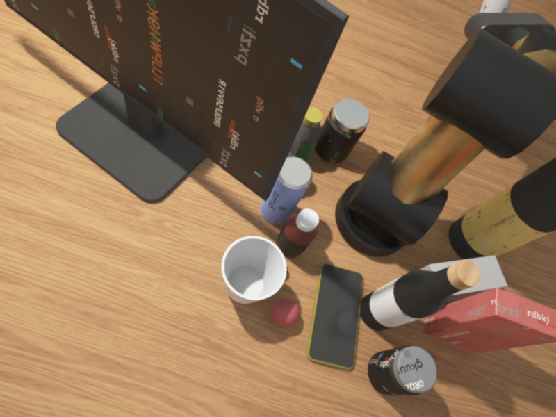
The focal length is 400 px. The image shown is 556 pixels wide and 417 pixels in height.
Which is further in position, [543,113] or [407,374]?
[407,374]

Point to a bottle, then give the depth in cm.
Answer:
(416, 295), 49.2 cm

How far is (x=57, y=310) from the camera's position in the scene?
0.540 metres

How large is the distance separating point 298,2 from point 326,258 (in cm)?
43.3

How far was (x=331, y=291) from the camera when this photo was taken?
0.627m

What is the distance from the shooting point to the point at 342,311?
0.618m

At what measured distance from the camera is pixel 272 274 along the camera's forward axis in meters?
0.581

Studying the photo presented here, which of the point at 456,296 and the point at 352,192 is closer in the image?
the point at 456,296

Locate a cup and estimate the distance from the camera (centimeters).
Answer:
[253, 269], 61.9 centimeters

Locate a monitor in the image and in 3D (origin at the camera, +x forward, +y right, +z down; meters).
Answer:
(190, 83), at (0.467, -0.102, -0.146)

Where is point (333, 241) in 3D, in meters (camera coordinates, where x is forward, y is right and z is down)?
(0.674, 0.093, 0.056)

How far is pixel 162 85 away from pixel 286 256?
314 mm

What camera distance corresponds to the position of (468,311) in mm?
546

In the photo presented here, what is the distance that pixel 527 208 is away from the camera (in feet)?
1.853

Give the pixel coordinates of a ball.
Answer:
(285, 312)

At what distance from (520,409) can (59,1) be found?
0.884 m

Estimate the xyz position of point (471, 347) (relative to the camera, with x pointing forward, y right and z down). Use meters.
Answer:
(0.630, 0.306, 0.220)

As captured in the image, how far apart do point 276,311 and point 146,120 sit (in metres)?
0.357

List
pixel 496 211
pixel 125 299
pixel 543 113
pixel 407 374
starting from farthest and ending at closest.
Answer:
pixel 496 211
pixel 125 299
pixel 407 374
pixel 543 113

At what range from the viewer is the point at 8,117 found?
25.22 inches

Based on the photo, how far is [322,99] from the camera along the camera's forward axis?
2.630ft
